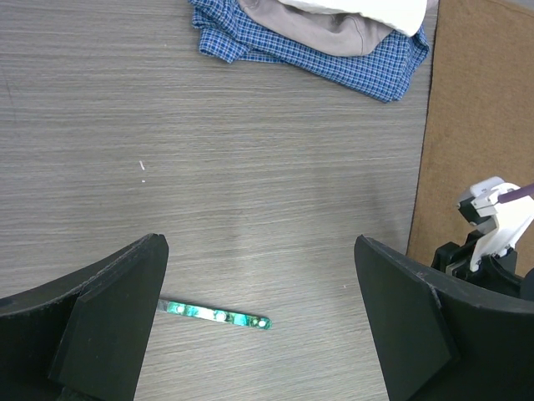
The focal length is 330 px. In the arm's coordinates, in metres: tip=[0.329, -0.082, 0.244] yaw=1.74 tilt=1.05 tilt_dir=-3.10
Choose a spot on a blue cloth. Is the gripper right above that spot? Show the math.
Blue cloth: pixel (380, 74)
Going straight down, the gripper lands at: (218, 250)
Error right in the picture ≈ 0.199 m
Error up in the picture ≈ 0.222 m
Picture right, in the arm's axes = (cos(yaw), sin(yaw)) = (cos(1.74), sin(1.74)) = (-0.168, 0.986)
Picture up, in the arm's axes = (-sin(yaw), cos(yaw)) = (-0.986, -0.168)
Move = error right × picture right + error up × picture up = 0.199 × (-0.168, 0.986) + 0.222 × (-0.986, -0.168) = (-0.252, 0.159) m
New position = tip + move = (0.329, -0.082) + (-0.252, 0.159) = (0.077, 0.077) m
Length of the move = √((-0.252)² + 0.159²) = 0.298 m
Lined up (within 0.02 m)? 0.298 ≥ 0.02, so no
